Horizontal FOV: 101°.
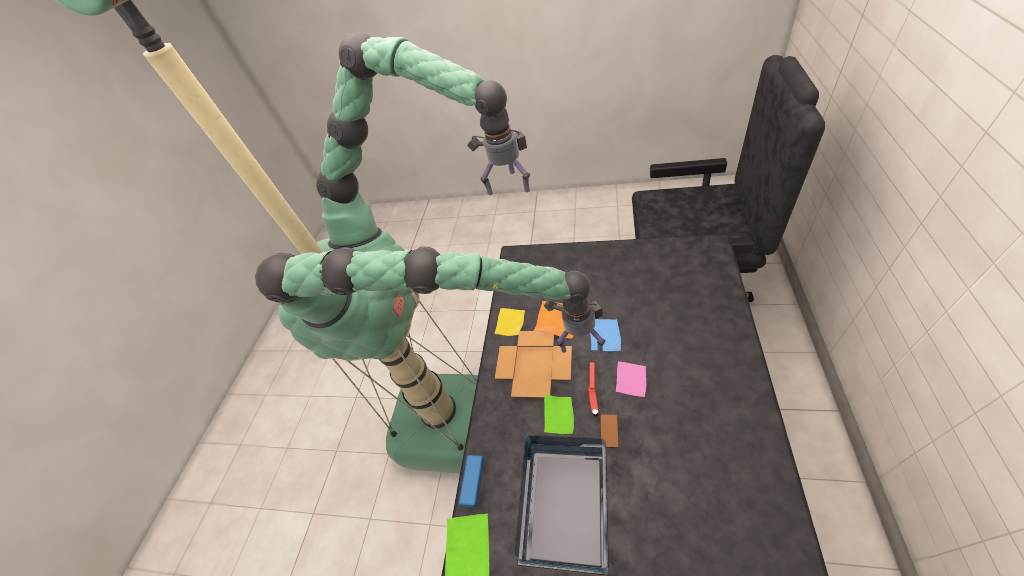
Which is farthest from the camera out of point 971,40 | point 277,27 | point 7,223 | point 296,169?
point 296,169

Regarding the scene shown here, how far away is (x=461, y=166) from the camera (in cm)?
323.3

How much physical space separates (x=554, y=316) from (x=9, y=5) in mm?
2487

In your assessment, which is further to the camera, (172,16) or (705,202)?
(172,16)

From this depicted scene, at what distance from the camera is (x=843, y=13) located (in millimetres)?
1814

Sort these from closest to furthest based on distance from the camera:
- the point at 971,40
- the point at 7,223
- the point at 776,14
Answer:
the point at 971,40, the point at 7,223, the point at 776,14

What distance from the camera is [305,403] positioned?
2464 millimetres

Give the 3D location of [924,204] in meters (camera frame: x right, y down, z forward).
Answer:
(1.339, -0.271, 1.388)

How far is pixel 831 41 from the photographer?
191.4 centimetres

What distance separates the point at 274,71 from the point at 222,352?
1844mm

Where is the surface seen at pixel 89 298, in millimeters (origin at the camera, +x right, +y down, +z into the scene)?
(-1911, 47, 1935)

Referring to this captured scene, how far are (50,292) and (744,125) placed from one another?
12.178 ft

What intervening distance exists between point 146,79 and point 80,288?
1.121 meters

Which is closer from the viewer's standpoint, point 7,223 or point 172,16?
point 7,223

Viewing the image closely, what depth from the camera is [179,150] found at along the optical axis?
236.7 centimetres

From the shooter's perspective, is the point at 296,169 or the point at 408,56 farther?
the point at 296,169

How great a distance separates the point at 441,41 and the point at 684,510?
265.6cm

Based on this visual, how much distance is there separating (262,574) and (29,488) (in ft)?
3.181

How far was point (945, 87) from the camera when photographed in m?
1.289

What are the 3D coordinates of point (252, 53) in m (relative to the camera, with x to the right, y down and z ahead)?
(-1.666, -1.505, 2.745)

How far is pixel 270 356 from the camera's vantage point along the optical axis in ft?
9.005

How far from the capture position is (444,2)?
239.4cm

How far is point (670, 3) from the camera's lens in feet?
7.463
